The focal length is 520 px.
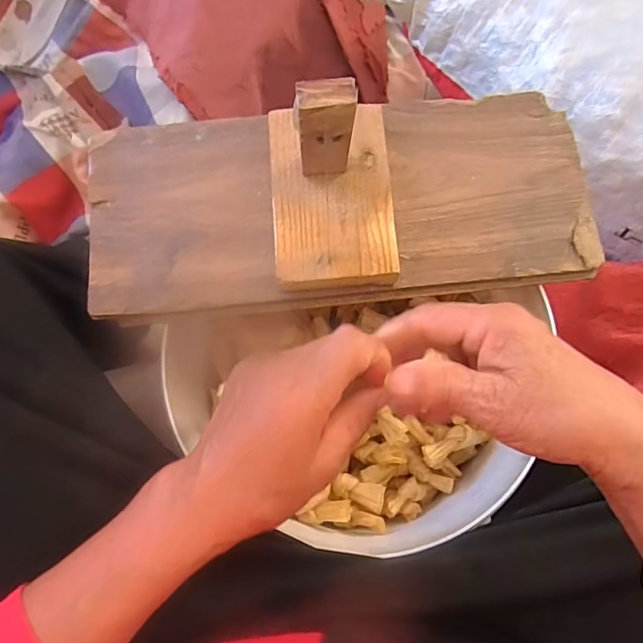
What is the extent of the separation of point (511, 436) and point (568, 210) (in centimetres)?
23.8

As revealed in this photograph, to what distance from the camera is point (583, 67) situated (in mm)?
536

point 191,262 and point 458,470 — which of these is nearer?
point 191,262

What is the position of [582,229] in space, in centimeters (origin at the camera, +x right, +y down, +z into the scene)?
(20.2, -7.1, 40.1)

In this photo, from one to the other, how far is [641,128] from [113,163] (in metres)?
0.50

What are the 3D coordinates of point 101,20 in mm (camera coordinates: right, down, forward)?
(-296, -404, 697)

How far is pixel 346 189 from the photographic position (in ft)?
1.27

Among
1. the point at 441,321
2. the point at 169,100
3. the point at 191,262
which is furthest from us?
the point at 169,100

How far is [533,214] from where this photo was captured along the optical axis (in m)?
0.41

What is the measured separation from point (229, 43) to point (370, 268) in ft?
1.29

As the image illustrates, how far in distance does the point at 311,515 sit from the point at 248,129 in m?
0.33

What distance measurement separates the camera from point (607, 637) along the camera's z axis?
0.33 metres

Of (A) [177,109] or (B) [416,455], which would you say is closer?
(B) [416,455]

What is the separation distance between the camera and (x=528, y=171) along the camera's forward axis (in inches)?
16.27

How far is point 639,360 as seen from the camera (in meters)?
0.44

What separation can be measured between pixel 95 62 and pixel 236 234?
43.2cm

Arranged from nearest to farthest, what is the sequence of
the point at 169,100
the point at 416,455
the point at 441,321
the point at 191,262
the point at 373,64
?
the point at 441,321 < the point at 191,262 < the point at 416,455 < the point at 169,100 < the point at 373,64

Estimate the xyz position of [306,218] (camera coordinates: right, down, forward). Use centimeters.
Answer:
(-1.1, -7.6, 38.2)

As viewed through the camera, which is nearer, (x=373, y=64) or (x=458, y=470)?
(x=458, y=470)

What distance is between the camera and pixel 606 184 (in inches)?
21.63

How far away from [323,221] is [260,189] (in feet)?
0.21

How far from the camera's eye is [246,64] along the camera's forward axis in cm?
61.7

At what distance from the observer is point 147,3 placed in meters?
0.66
